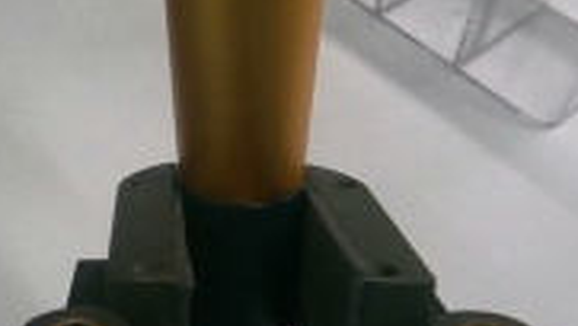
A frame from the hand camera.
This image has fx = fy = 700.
Next, the distance between point (292, 158) and point (419, 279). Give it in mm. Digits only.
Answer: 24
depth from camera for point (387, 119)
Give it in mm. Digits only.
Answer: 274
More than 99 mm between the camera and point (419, 279)? Write 1 for yes and 0 for no.
Answer: 0
Which one is closer to the lens, point (292, 158) or point (439, 254), in this image?
Answer: point (292, 158)
For this image, determine the depth of point (531, 212). Give it in mm. Digits only.
Answer: 252
does point (75, 215) exceed 500 mm in distance from the camera
Write 1 for yes and 0 for no.
Answer: 0
What's the 3D distance point (387, 119) to point (531, 212), in mm? Digits only.
Answer: 60
i need the depth for point (59, 270)
Give it in mm. Digits only.
Answer: 230
